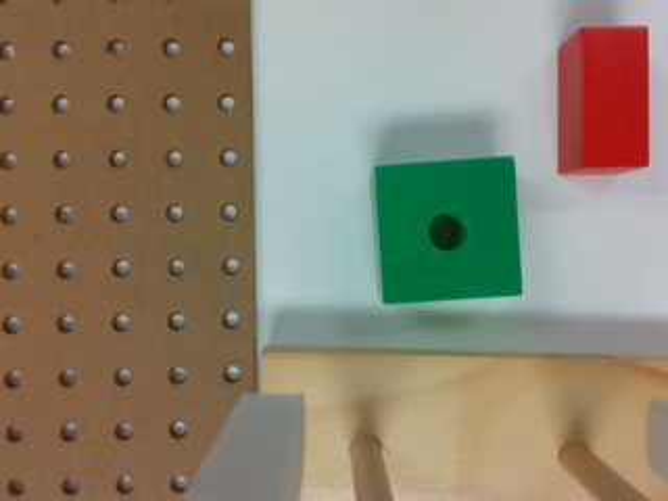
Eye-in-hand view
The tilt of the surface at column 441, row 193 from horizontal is 1 degree.
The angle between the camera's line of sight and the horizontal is 89 degrees.
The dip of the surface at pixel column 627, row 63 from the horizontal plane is 1 degree.
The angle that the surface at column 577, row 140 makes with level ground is 85 degrees.
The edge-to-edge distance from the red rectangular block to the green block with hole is 1 inch.
